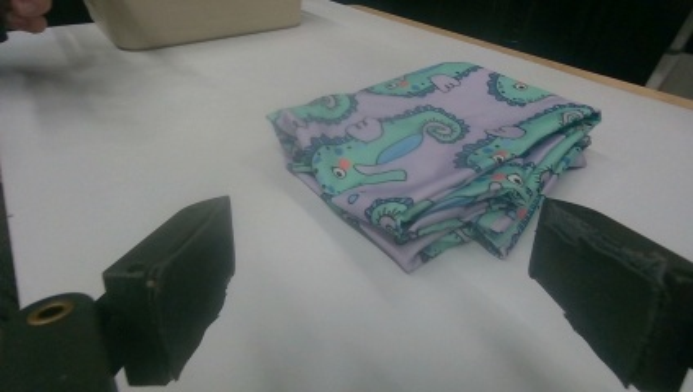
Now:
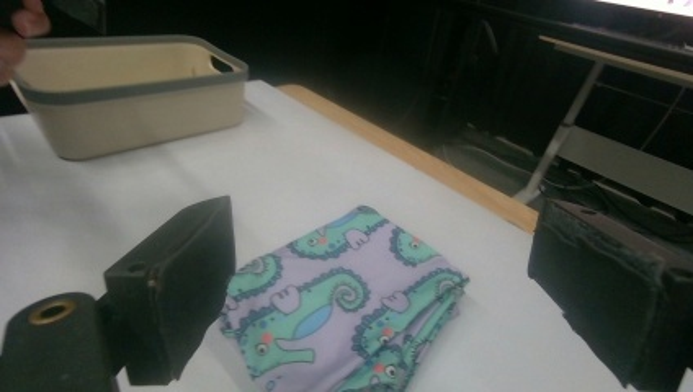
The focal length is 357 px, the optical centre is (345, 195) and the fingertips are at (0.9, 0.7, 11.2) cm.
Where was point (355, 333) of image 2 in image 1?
[457, 158]
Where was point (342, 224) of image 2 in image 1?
[425, 71]
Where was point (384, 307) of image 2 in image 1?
[491, 137]
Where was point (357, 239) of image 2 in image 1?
[445, 83]
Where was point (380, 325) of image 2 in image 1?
[487, 152]
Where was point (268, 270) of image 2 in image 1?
[341, 105]
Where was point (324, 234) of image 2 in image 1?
[404, 79]
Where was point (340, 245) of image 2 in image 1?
[426, 87]
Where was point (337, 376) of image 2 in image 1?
[442, 185]
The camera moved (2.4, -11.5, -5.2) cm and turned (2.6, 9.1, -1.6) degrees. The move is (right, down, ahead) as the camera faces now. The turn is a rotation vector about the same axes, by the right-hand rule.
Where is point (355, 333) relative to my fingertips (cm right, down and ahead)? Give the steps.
Match in image 1: (457, 158)
Lens distortion: small
Corrected for the turn = (457, 158) rotated by (-2.6, -9.1, 1.6) degrees = (398, 178)
Shift in y = 178 - 333 = -155 px
Pixels from centre = 178 - 195 = -17 px
Depth = (focal length · move down - pixels from centre · move ahead) / shift = (357 · (-11.5) - (-17) · (-5.2)) / (-155) = (-4105.5 - 88.4) / (-155) = -4193.9 / (-155) = 27.1 cm
Right of the camera = (x - centre x) · depth / focal length = (355 - 345) · 27.1 / 357 = 0.8 cm
Down from the camera = (y - centre y) · depth / focal length = (333 - 195) · 27.1 / 357 = 10.5 cm
Offset = (right, down, depth) - fingertips = (0.8, 10.5, 27.1) - (0.9, 0.7, 11.2) = (-0.1, 9.8, 15.9) cm
Between the fingers? no
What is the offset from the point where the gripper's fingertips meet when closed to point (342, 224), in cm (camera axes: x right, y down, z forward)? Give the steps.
Match in image 1: (425, 71)
Lens distortion: small
Corrected for the turn = (425, 71) rotated by (-2.6, -9.1, 1.6) degrees = (369, 93)
Shift in y = 93 - 224 = -131 px
Pixels from centre = 93 - 195 = -102 px
Depth = (focal length · move down - pixels from centre · move ahead) / shift = (357 · (-11.5) - (-102) · (-5.2)) / (-131) = (-4105.5 - 530.4) / (-131) = -4635.9 / (-131) = 35.4 cm
Right of the camera = (x - centre x) · depth / focal length = (342 - 345) · 35.4 / 357 = -0.3 cm
Down from the camera = (y - centre y) · depth / focal length = (224 - 195) · 35.4 / 357 = 2.9 cm
Offset = (right, down, depth) - fingertips = (-0.3, 2.9, 35.4) - (0.9, 0.7, 11.2) = (-1.2, 2.2, 24.2) cm
Between the fingers? no
